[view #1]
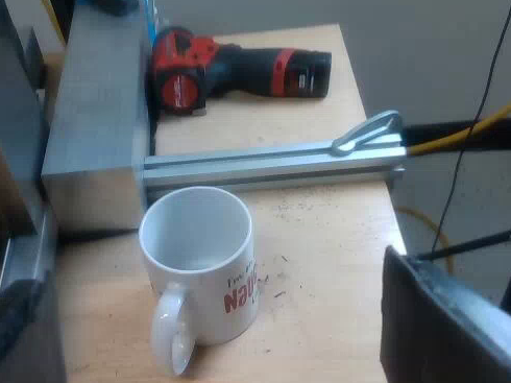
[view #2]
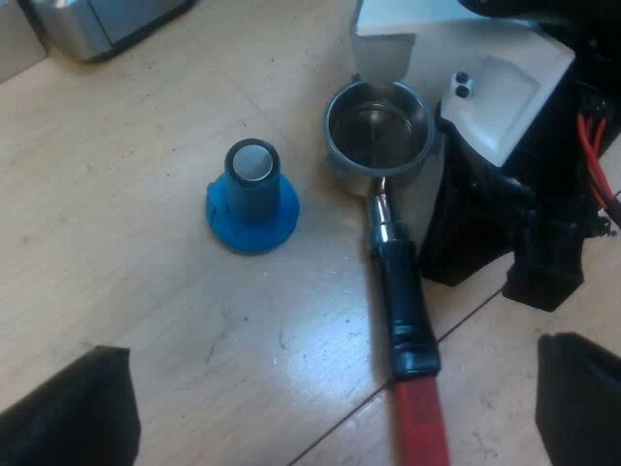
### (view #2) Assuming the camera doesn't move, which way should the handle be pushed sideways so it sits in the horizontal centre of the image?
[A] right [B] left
B

